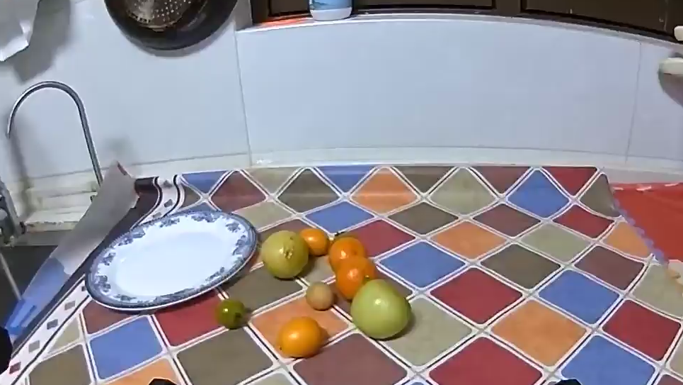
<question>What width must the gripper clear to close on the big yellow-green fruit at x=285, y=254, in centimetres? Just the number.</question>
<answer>4.7</answer>
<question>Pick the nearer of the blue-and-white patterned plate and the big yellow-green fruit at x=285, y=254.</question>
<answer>big yellow-green fruit</answer>
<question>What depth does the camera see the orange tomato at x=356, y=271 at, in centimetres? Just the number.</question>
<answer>40.5</answer>
